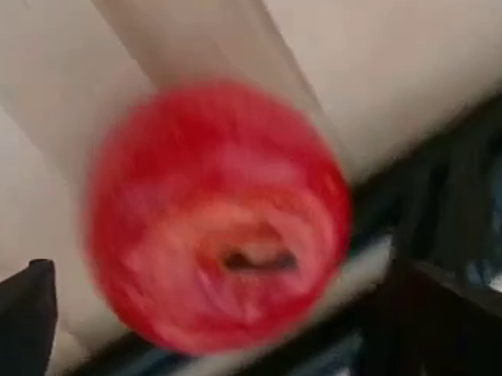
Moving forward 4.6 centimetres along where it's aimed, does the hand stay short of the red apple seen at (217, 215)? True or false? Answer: False
